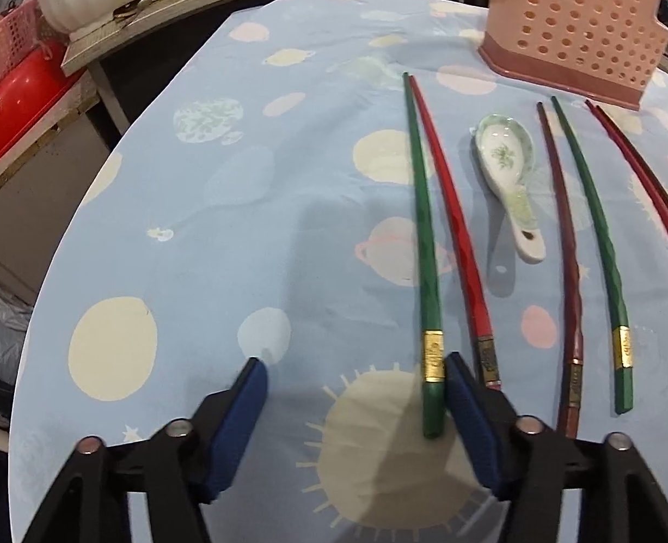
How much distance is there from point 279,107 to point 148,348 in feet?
0.55

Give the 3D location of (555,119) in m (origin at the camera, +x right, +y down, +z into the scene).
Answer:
(0.165, -0.116, 0.193)

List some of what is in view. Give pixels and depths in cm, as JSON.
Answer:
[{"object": "green chopstick", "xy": [425, 257], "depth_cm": 14.3}]

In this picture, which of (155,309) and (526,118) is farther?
(526,118)

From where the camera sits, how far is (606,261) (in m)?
0.13

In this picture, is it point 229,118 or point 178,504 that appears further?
point 229,118

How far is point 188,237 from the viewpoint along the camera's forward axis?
0.518 feet

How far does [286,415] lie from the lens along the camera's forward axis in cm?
11.4

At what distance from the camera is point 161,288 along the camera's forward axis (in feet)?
0.47

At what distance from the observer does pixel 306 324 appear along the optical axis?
0.13 metres

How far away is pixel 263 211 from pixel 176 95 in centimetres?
16.3

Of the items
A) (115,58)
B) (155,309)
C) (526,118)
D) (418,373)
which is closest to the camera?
(418,373)

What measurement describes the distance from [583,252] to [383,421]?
131mm

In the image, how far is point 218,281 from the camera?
5.68 inches

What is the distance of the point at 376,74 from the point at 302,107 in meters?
0.07

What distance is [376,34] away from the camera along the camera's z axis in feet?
0.83

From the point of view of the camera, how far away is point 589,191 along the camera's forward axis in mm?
155

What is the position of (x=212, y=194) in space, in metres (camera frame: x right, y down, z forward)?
(-0.066, -0.042, 0.170)
